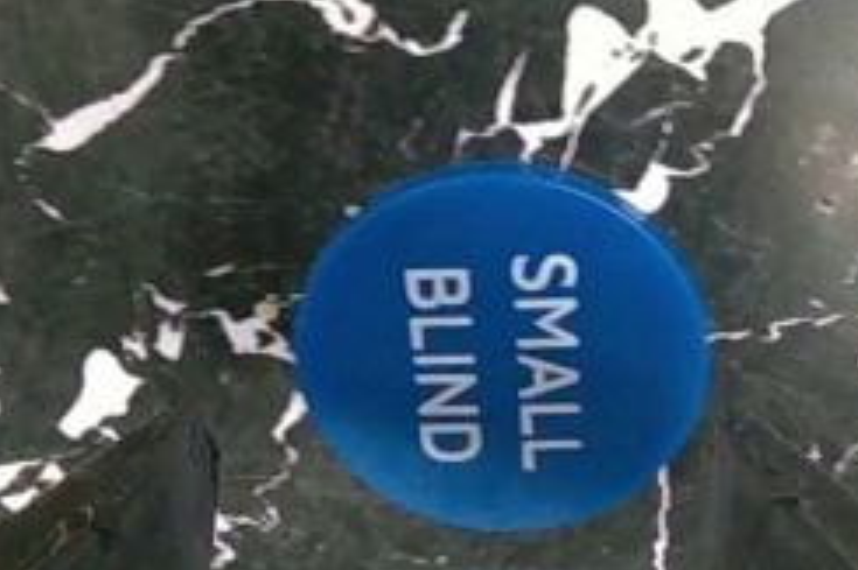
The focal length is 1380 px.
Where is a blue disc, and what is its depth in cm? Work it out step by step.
Location: (506, 333)
Opposite edges: (295, 347), (709, 347)
Size in pixels = 709 - 295 = 414 px
True size ~ 4.8 cm
Distance from the camera = focal length * true size / size in pixels = 1380 * 4.8 / 414 = 16.0 cm
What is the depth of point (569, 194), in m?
0.15
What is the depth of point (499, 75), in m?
0.15
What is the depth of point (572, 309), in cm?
15.7
